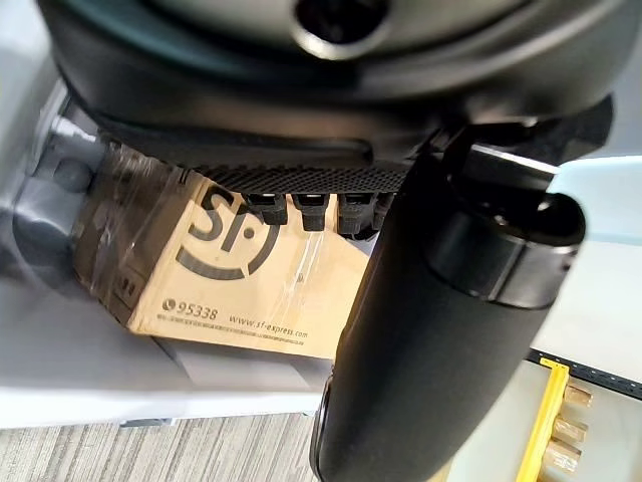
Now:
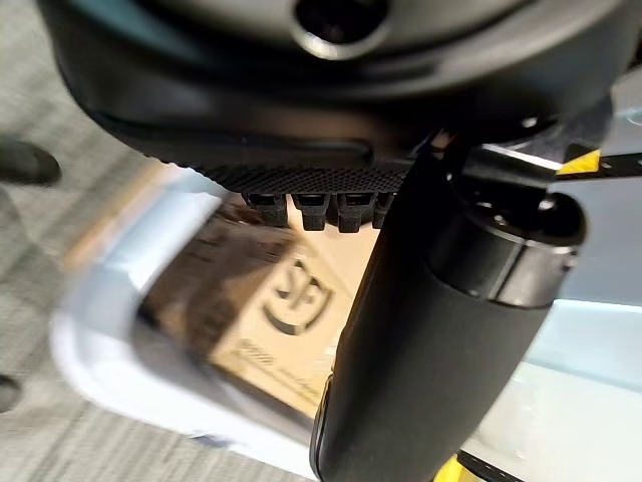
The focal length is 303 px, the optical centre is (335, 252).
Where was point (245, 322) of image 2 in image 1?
[160, 280]
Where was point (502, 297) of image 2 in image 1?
on the gripper
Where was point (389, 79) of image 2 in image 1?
on the gripper
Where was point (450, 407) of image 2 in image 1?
on the gripper
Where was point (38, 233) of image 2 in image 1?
out of view
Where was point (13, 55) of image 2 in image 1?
out of view
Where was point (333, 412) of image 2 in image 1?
on the gripper
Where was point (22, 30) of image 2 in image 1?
out of view
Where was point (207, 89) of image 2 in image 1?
on the gripper
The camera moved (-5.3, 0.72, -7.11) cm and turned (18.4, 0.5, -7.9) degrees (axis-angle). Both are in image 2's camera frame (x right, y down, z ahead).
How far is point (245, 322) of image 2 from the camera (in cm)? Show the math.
Match in image 1: (160, 280)
Lens distortion: small
With the camera's turn undone = (160, 280) rotated by (-18.4, -0.5, 7.9) degrees = (134, 357)
Disparity in x = 134 - 245 = -111 px
Pixels from centre = 134 - 335 = -201 px
Depth = (focal length * move right - pixels from centre * move ahead) / disparity = (303 * (-5.3) - (-201) * (-7.11)) / (-111) = (-1605.9 - 1429.11) / (-111) = -3035.01 / (-111) = 27.3 cm
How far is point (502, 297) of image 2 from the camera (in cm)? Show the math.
Match in image 1: it moves with the camera, so can't triangulate
Estimated depth ≈ 5.5 cm
